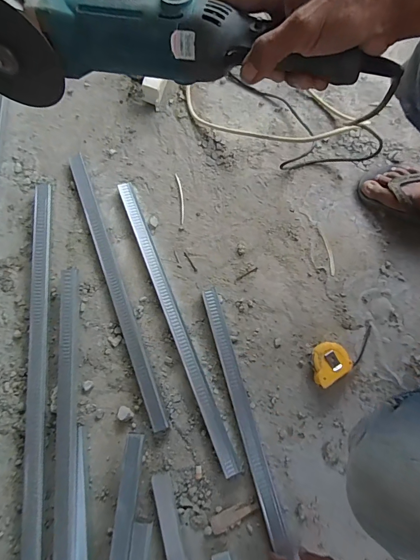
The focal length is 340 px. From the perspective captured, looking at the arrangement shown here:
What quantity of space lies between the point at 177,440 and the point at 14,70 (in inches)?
23.37

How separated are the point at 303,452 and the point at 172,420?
24.1 cm

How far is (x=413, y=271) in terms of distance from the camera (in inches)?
26.14

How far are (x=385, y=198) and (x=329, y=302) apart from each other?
9.15 inches

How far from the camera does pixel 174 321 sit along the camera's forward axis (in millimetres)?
672

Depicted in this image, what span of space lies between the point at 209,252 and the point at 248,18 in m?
0.458

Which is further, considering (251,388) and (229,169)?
(229,169)

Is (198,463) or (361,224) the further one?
(361,224)

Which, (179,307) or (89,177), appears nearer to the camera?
(179,307)

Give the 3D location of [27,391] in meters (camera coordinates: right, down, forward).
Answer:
(-0.343, 0.209, 0.667)

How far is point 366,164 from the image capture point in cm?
71.8

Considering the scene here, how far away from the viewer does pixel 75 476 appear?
640mm

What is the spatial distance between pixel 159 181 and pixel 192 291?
256 mm

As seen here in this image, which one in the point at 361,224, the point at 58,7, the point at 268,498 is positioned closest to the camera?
the point at 58,7

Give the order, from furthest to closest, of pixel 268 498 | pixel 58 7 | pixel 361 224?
pixel 361 224 → pixel 268 498 → pixel 58 7

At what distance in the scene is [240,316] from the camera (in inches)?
26.66

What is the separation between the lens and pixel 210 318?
66.2 centimetres

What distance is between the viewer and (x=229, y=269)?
69.5 cm

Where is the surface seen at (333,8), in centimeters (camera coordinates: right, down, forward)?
(8.7, -19.2, 23.3)

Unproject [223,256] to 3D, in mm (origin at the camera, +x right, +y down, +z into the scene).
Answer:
(29, -49, 701)

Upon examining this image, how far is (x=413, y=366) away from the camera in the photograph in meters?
0.629

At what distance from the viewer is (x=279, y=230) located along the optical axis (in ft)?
2.308

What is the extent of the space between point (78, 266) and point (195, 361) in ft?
1.018
